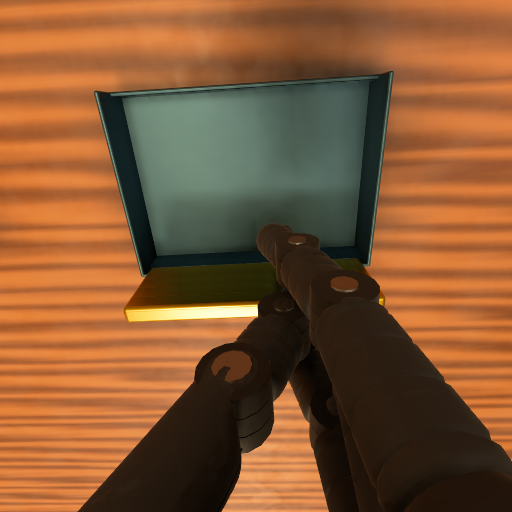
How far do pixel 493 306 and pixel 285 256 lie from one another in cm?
29.5

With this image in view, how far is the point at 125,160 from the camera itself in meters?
0.212

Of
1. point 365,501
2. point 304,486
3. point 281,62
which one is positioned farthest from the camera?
point 304,486

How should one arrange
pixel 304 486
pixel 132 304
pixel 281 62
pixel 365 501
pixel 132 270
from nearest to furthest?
pixel 365 501 < pixel 132 304 < pixel 281 62 < pixel 132 270 < pixel 304 486

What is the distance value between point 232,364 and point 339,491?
1.66 inches

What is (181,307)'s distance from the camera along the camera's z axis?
180 mm

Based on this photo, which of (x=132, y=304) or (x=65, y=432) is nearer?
(x=132, y=304)

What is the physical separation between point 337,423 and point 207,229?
190mm

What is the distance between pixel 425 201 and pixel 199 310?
202mm

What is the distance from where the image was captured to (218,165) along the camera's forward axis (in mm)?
230

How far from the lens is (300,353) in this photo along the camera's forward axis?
0.099 metres

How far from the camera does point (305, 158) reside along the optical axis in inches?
8.96

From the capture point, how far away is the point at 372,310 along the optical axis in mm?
66

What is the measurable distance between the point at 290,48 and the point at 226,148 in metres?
0.078

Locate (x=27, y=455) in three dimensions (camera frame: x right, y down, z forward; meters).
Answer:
(-0.307, 0.268, 0.399)

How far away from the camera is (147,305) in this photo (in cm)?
18.2

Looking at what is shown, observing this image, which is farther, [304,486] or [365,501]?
[304,486]

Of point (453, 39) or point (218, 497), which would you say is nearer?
point (218, 497)

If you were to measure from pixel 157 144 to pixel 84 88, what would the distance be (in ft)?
0.199

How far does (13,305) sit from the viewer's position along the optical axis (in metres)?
0.293

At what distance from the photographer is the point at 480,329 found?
303mm

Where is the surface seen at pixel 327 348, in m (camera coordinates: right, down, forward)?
(0.016, 0.020, 0.065)

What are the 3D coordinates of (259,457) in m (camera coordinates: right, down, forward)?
(0.005, 0.270, 0.398)
